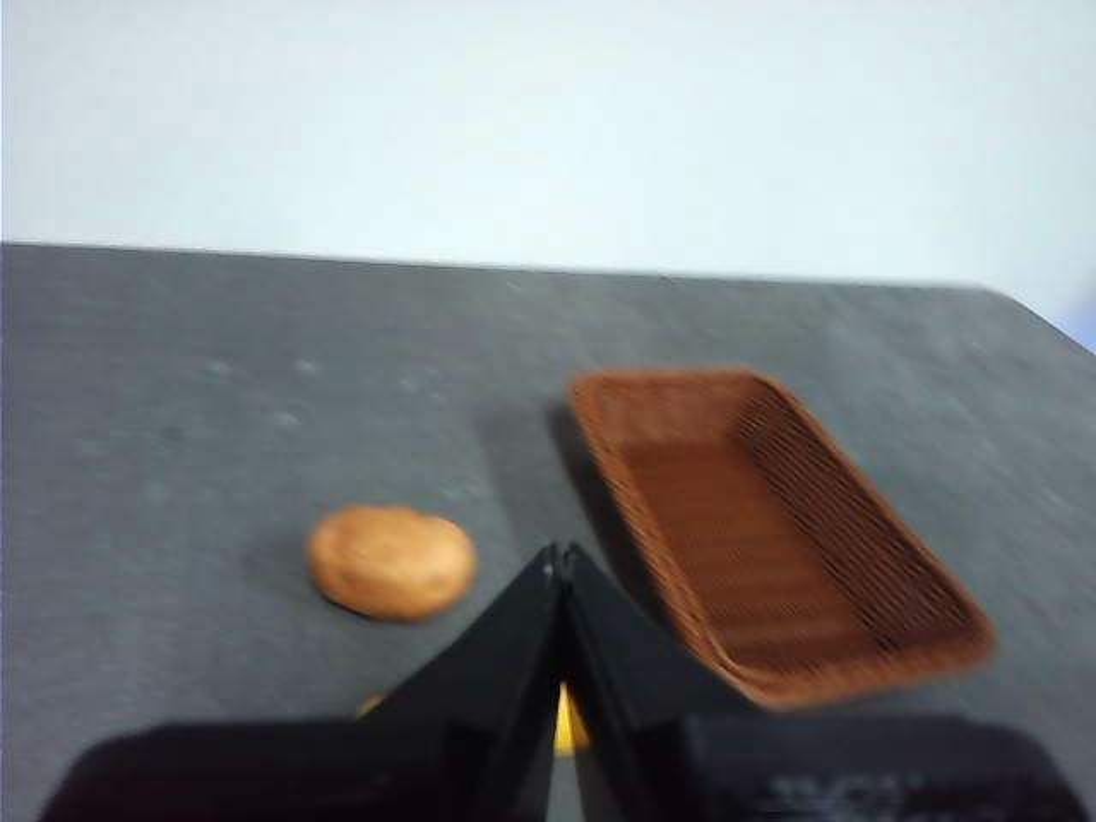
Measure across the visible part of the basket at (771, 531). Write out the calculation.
Physical size ~ 28.6 cm
Edge pixels: (609, 372), (886, 685)
Size in pixels = sqrt((886 - 609)**2 + (685 - 372)**2) = 418 px
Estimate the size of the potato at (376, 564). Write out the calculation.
Physical size ~ 9.3 cm
Edge pixels: (307, 564), (476, 564)
Size in pixels = 476 - 307 = 169 px
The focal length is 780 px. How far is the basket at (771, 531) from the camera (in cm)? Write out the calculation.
Depth = focal length * physical size / size in pixels = 780 * 28.6 / 418 = 53.4 cm
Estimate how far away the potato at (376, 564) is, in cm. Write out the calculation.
Depth = focal length * physical size / size in pixels = 780 * 9.3 / 169 = 42.9 cm
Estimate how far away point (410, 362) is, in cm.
66.9
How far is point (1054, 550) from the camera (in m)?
0.650
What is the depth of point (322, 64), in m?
0.670
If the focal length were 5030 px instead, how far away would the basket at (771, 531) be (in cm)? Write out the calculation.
Depth = focal length * physical size / size in pixels = 5030 * 28.6 / 418 = 344.2 cm
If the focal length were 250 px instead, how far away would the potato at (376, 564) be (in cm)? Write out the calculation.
Depth = focal length * physical size / size in pixels = 250 * 9.3 / 169 = 13.8 cm
